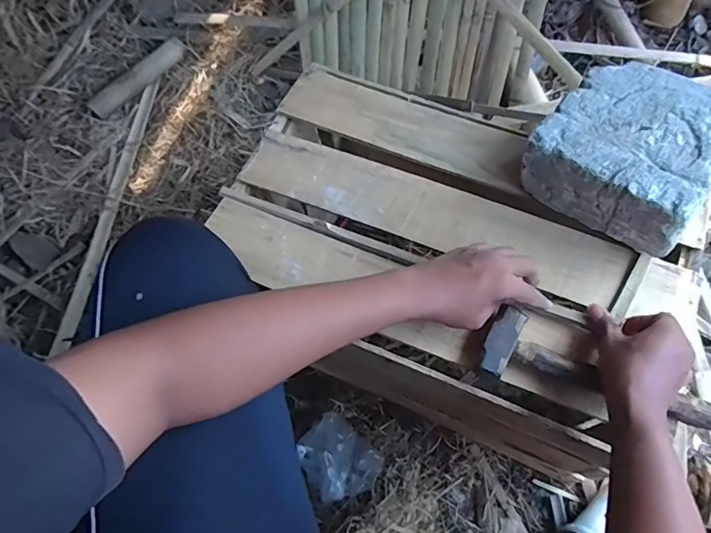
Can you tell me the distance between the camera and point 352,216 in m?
0.633

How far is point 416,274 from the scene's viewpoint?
1.549ft

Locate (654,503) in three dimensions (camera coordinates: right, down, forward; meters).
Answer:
(0.216, 0.171, 0.331)

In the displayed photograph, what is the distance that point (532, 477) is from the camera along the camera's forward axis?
786 mm

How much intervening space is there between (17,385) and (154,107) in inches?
38.01

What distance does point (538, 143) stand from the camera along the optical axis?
543mm

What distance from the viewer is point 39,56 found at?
1186 mm

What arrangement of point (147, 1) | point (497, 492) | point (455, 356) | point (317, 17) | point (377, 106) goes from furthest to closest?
1. point (147, 1)
2. point (317, 17)
3. point (497, 492)
4. point (377, 106)
5. point (455, 356)

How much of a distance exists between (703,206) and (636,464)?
0.378 metres

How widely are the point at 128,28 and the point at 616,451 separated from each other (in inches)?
49.58

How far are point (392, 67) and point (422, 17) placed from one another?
118mm

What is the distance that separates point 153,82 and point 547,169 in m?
0.918

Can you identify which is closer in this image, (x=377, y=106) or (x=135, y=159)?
(x=377, y=106)

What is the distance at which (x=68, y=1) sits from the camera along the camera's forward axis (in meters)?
1.152

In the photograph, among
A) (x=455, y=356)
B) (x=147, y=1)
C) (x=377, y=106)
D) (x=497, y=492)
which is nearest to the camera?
(x=455, y=356)

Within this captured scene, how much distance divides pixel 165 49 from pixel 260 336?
3.144ft

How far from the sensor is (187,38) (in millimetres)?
1135

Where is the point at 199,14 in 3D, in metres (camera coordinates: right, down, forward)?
(-0.337, -0.553, 1.131)

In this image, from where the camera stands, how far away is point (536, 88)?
964 mm

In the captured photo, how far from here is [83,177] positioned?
1.049 meters

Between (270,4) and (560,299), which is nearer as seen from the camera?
(560,299)

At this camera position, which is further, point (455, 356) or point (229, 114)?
point (229, 114)

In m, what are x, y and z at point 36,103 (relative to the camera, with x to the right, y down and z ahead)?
(-0.662, -0.342, 1.119)
